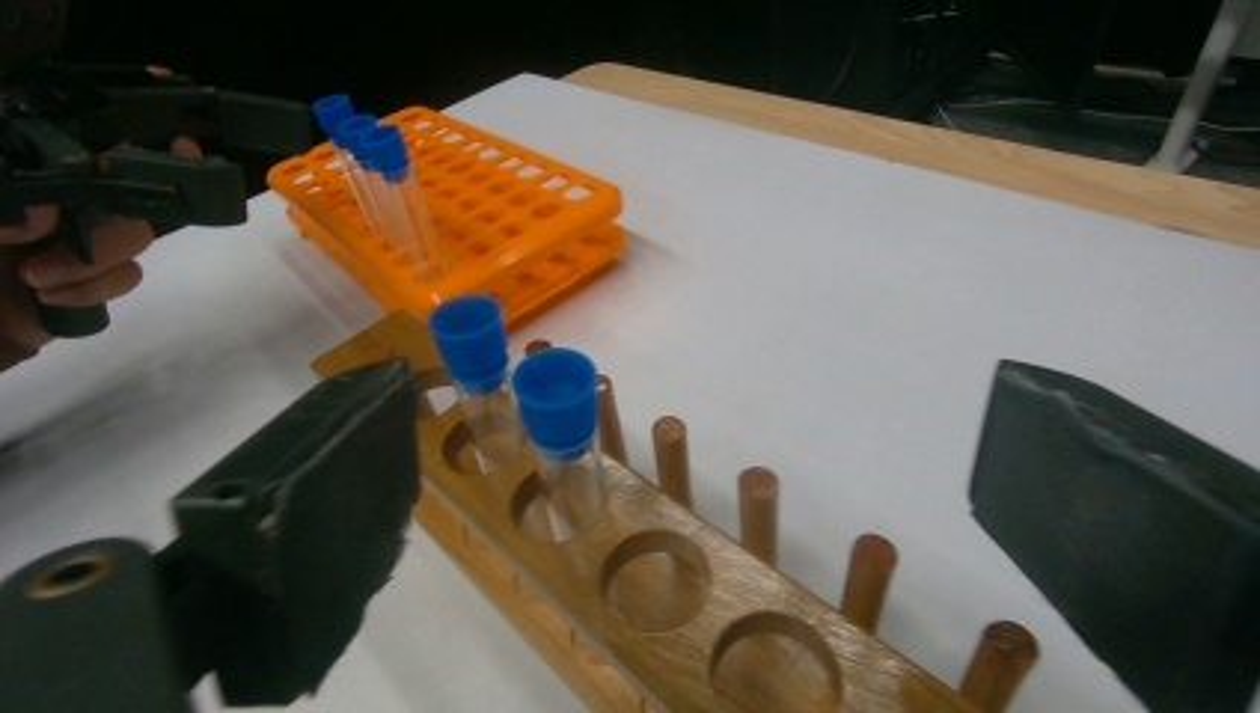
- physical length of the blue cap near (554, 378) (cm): 2.1
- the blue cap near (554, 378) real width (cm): 1.4
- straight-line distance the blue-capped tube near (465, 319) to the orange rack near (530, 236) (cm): 18.0
